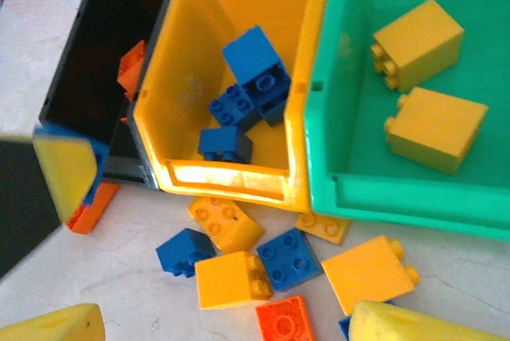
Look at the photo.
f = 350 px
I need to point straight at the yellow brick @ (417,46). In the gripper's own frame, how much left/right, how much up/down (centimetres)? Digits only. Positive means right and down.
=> [11.7, -5.7]
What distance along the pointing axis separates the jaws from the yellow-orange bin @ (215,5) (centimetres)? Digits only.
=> 26.4
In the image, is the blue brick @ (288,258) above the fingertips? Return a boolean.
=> True
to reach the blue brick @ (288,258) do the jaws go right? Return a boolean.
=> True
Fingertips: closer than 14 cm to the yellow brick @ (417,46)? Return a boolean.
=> False
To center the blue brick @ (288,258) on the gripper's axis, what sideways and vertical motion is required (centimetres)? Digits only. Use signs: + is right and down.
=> [4.2, 6.8]
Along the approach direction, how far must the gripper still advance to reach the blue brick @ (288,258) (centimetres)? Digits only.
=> 11.6
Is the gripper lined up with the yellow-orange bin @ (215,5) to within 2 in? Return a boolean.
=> False
